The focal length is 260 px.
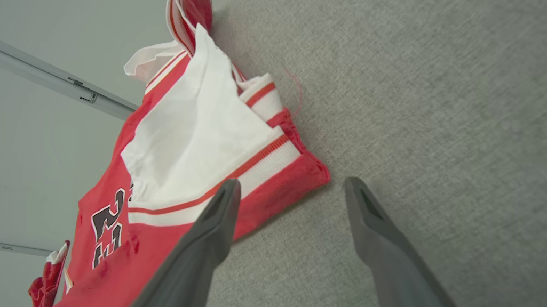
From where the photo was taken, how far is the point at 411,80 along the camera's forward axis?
0.336 ft

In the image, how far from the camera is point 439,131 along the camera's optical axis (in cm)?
9.2

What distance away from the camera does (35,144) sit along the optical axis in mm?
804

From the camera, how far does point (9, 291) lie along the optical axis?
40.86 inches

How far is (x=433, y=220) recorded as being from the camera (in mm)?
87

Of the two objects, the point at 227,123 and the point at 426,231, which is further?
the point at 227,123

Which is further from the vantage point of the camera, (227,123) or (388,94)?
(227,123)

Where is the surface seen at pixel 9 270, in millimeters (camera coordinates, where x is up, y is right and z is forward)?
(-492, -1110, 1073)

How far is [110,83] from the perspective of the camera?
72.9 centimetres

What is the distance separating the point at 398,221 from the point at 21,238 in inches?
59.35

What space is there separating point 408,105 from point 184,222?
134 mm

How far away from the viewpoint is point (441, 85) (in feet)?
0.31

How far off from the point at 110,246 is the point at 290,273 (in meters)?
0.22

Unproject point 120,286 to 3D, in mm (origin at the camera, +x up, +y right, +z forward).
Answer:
(-111, -127, 216)

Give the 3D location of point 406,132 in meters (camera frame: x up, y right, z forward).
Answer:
(0.008, 0.051, 0.099)

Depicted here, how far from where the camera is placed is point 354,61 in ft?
0.40

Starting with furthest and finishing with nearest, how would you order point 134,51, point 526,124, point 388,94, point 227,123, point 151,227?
point 134,51, point 151,227, point 227,123, point 388,94, point 526,124

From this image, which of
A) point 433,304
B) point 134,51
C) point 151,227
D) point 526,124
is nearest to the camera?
point 433,304

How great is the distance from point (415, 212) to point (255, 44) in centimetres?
15.5

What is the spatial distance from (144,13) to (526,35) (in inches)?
28.68

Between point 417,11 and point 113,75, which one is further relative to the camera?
point 113,75

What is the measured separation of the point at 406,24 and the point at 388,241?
0.300 ft

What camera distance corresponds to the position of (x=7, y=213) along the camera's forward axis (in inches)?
37.87
